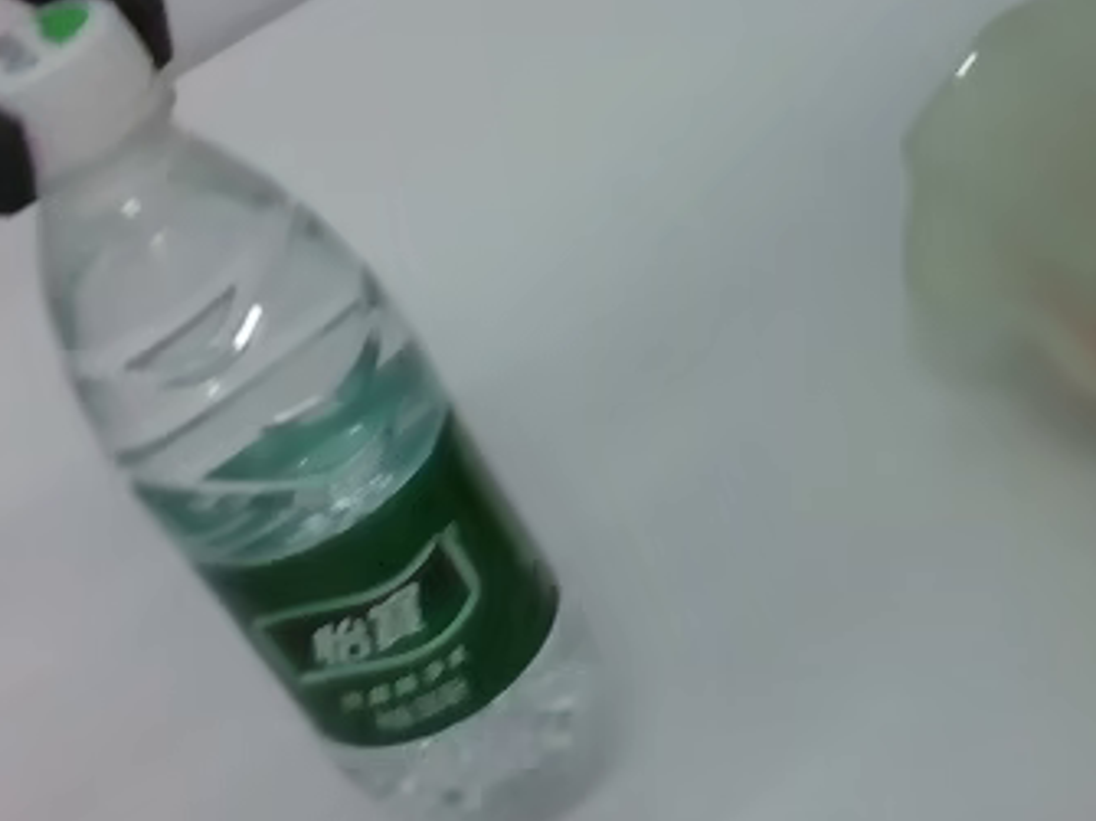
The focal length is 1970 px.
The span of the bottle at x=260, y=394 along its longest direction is 216 millimetres.
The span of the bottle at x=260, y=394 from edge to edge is 62 millimetres.
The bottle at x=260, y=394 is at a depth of 382 millimetres.
